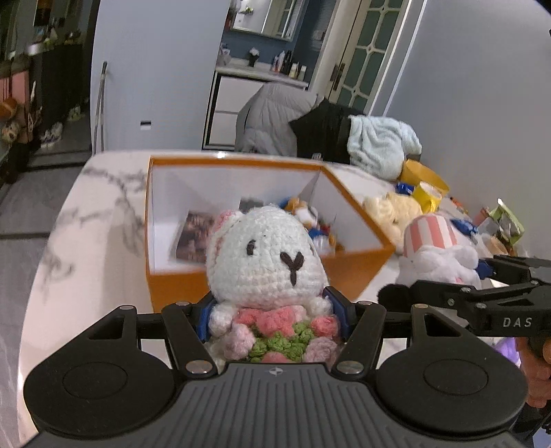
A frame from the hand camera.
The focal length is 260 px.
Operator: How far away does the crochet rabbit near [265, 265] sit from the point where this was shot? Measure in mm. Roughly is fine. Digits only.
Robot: 108
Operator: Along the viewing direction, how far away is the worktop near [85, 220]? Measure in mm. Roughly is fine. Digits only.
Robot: 350
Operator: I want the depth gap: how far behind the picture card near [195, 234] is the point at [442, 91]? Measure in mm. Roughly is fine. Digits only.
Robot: 511
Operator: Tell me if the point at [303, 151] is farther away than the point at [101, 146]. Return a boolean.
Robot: false
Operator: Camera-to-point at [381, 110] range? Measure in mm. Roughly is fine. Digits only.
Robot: 1238
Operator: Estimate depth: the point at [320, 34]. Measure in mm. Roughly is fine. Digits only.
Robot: 1656
